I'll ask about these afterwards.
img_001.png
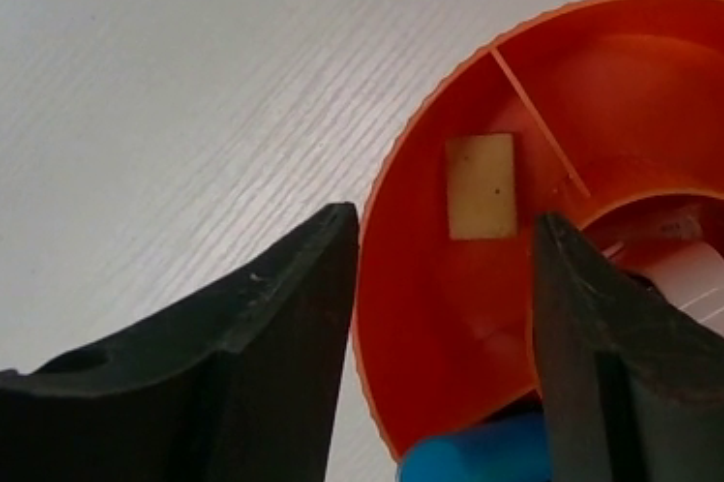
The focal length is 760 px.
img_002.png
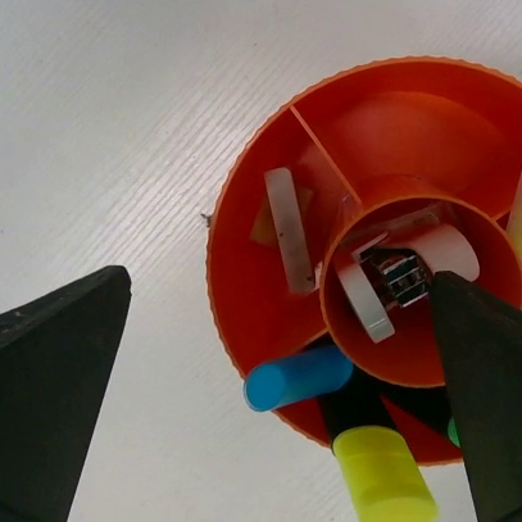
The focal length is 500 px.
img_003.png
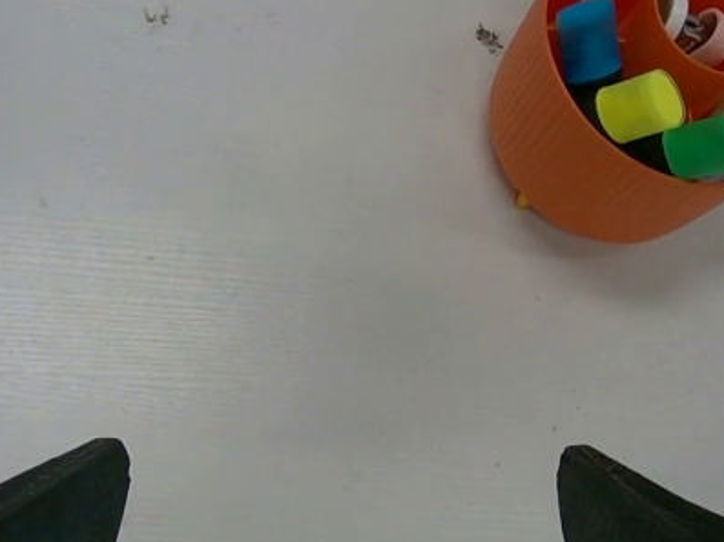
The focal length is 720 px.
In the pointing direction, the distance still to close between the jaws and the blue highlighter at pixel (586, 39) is 0.247 m.
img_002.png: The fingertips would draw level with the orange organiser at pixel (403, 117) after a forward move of 0.112 m.
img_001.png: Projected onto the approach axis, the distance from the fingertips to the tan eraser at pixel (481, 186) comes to 0.056 m.
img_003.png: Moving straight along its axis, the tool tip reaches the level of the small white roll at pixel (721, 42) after 0.249 m.
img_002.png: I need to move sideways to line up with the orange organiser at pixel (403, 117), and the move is 0.057 m right.
